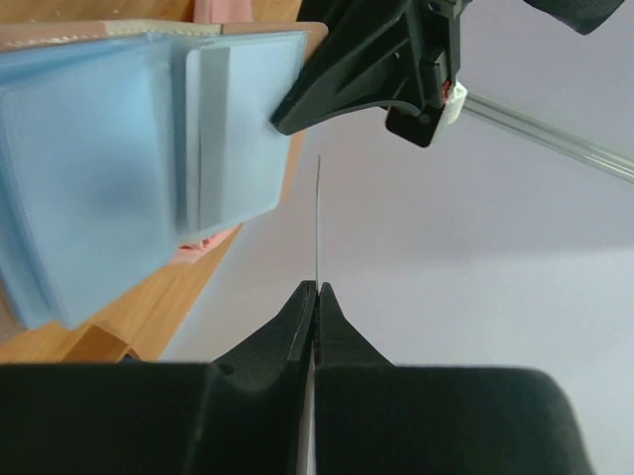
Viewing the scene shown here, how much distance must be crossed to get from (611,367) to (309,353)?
803mm

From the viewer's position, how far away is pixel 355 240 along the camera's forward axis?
77.2 centimetres

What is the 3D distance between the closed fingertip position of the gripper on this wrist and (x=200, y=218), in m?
0.075

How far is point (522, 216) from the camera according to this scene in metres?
0.790

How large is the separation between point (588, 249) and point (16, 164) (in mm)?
871

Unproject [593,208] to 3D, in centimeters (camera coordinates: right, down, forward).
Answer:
(53.1, -5.6, 79.1)

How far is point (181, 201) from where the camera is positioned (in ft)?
0.606

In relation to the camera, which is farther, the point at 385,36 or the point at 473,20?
the point at 473,20

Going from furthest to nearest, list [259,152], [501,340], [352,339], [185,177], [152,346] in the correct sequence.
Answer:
[501,340] → [152,346] → [259,152] → [185,177] → [352,339]

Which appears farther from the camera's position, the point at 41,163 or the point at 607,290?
the point at 607,290

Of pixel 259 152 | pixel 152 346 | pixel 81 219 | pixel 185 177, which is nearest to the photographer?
pixel 81 219

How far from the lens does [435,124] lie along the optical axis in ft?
0.990

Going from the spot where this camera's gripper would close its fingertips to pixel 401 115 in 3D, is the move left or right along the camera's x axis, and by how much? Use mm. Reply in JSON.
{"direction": "right", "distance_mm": 64}

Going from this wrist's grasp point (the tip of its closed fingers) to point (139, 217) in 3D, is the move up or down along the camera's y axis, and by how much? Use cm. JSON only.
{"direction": "up", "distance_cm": 2.7}

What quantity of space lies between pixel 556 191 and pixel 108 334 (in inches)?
31.19

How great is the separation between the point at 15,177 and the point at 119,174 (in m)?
0.034

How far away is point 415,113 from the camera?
26.9cm

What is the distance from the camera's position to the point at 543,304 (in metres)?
0.730

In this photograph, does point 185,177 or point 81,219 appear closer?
point 81,219

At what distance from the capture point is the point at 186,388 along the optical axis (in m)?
0.033

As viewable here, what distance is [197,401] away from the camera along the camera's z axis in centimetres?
3.3

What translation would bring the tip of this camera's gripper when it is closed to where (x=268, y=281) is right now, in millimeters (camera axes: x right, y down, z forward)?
(-81, 57, 592)

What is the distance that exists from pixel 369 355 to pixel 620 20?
0.768m

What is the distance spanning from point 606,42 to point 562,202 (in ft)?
0.935

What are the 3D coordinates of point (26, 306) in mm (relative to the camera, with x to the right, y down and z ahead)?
(-98, 23, 147)

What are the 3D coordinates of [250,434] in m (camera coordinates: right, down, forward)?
(-0.007, 0.022, 0.048)

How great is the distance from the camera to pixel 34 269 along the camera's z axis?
14.2cm
